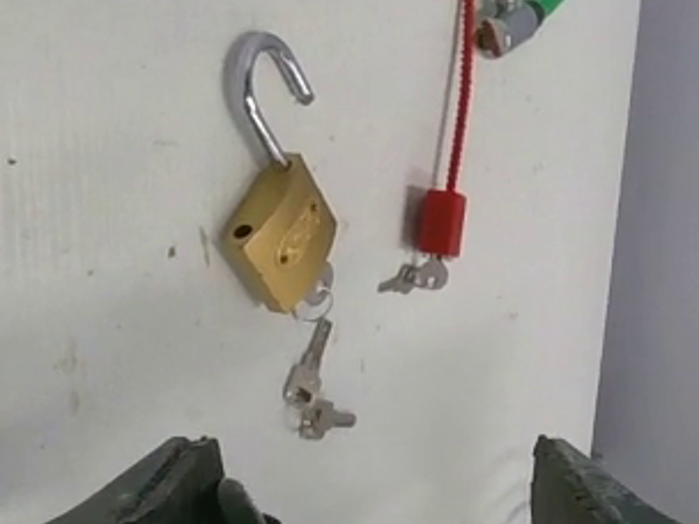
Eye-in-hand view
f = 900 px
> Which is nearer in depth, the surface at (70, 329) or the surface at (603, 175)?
surface at (70, 329)
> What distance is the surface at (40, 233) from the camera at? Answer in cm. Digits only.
26.3
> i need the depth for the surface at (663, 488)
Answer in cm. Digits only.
76.3
